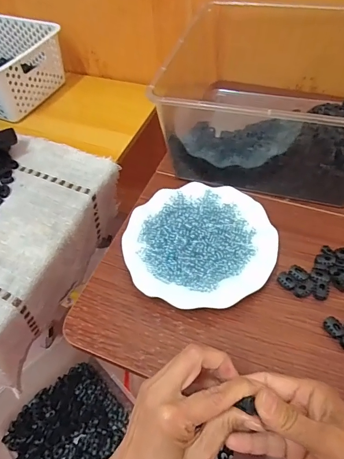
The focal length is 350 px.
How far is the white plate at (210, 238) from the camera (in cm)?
44.9
